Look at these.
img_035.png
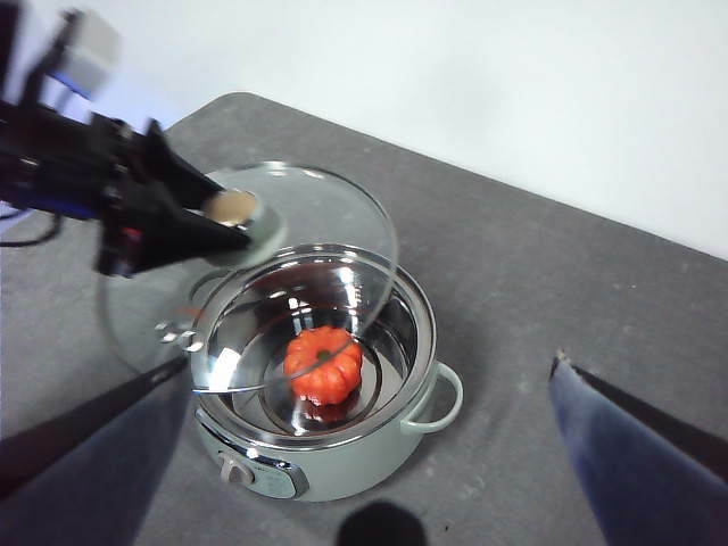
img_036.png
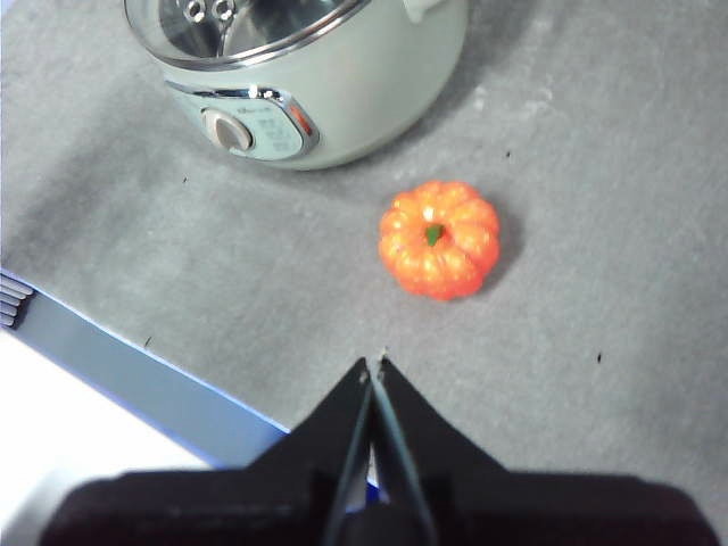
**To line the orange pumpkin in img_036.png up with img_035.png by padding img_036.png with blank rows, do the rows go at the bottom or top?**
top

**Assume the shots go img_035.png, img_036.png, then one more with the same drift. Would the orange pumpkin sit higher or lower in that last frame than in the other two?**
higher

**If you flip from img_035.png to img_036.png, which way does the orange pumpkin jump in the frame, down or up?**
up

